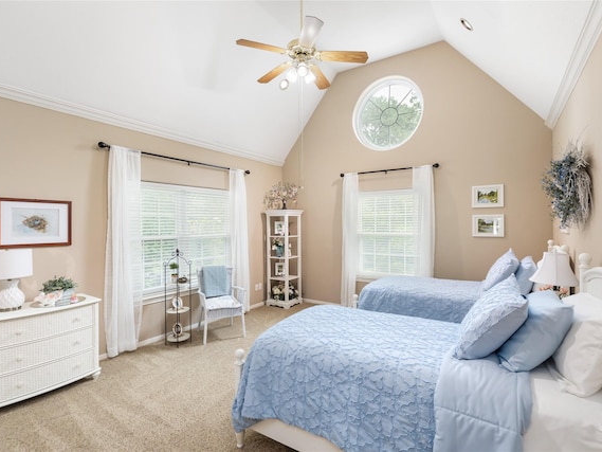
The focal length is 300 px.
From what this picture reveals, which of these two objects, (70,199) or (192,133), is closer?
(70,199)

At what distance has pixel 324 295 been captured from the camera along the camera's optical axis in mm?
5409

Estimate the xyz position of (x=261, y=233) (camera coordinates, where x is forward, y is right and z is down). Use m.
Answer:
(5.49, -0.69, 0.13)

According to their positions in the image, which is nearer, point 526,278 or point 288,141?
point 526,278

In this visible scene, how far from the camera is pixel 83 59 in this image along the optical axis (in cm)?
293

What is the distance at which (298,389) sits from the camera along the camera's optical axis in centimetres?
175

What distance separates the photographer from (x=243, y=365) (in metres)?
2.03

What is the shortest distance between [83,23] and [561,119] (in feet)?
15.2

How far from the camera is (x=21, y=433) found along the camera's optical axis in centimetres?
223

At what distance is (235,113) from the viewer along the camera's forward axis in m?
4.43

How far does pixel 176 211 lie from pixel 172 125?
1101 mm

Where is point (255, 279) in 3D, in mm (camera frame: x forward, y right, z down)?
(5334, -782, 937)

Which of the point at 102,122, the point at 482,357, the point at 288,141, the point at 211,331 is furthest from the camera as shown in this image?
the point at 288,141

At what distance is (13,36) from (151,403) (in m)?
3.18

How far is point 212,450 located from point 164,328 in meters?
2.31

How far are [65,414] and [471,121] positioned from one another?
17.4 feet

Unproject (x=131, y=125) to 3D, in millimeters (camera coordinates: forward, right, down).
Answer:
(3625, -1958, -1168)

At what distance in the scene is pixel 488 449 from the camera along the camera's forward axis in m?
1.25

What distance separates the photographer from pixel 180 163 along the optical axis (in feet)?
13.7

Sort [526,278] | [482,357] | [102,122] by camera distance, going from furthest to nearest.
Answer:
1. [102,122]
2. [526,278]
3. [482,357]

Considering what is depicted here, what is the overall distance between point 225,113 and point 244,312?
9.97 ft

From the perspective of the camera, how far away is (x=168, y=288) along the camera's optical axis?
4024 mm
